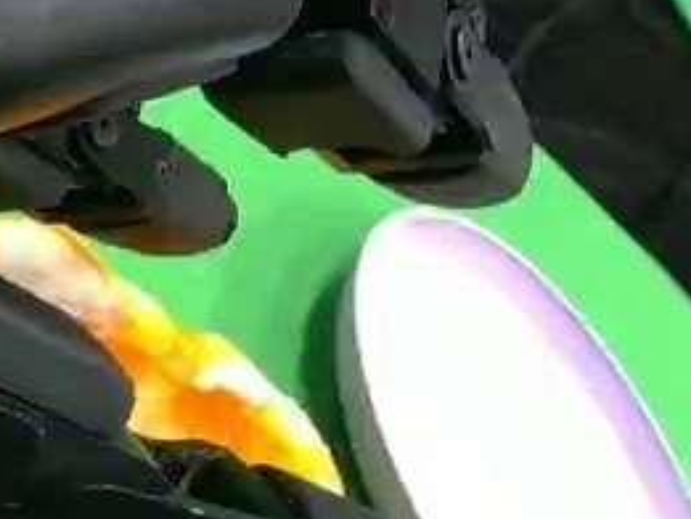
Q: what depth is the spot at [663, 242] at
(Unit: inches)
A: About 44.5 in
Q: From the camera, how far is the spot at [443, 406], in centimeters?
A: About 34.9 cm
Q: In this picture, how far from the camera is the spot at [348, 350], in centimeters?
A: About 29.5 cm
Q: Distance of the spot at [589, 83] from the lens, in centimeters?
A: About 103.6 cm
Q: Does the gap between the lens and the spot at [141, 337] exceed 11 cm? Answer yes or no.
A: Yes
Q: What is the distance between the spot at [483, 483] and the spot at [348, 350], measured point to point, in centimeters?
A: About 8.0 cm
